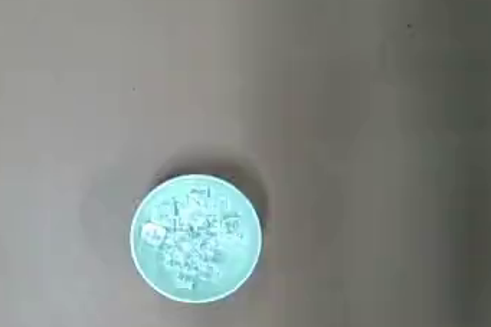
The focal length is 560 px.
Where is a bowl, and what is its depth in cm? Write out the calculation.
Pixel: (241, 272)
Edge pixels: (130, 239), (262, 239)
Size in the image = 262 − 130 = 132 px
True size ≈ 13.8 cm
Depth = focal length × true size ÷ size in the image = 560 × 13.8 ÷ 132 = 58.5 cm
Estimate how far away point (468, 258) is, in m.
0.626
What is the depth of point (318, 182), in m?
0.617
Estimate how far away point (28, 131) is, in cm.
61.5
